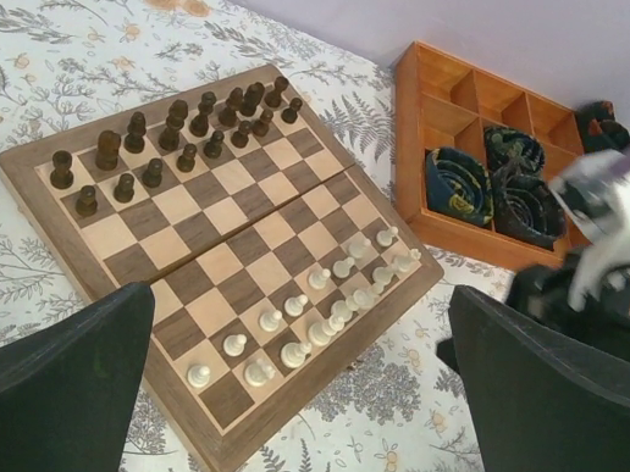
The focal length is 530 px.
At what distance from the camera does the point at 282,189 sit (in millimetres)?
486

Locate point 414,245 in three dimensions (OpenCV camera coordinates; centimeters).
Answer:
(9.8, 0.9, 52.1)

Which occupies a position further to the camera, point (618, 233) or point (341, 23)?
point (341, 23)

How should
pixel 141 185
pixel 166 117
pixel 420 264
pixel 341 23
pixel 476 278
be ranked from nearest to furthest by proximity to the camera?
pixel 141 185 → pixel 166 117 → pixel 420 264 → pixel 476 278 → pixel 341 23

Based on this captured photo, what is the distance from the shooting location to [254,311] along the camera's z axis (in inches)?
16.53

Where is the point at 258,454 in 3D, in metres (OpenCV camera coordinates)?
(-0.043, 0.165, 0.397)

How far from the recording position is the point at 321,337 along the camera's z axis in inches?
16.87

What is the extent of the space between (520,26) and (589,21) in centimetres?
7.7

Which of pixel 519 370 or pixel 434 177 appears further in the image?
pixel 434 177

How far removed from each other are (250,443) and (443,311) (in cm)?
24.7

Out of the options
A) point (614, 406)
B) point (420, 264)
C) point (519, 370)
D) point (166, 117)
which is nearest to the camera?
point (614, 406)

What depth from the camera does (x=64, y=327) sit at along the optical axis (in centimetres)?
10.6

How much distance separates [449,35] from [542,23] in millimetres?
108

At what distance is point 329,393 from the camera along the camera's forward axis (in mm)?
442

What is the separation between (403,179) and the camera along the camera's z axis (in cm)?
57.1

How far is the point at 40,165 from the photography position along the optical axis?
40.1 cm

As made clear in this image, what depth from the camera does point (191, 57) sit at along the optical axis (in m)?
0.549

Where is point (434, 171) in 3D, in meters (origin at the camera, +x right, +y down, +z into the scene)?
(0.119, -0.065, 0.525)

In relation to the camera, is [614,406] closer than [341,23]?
Yes

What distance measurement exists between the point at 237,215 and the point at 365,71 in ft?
1.006

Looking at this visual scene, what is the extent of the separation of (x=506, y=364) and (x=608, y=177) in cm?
18.4

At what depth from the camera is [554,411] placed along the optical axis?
0.088 meters
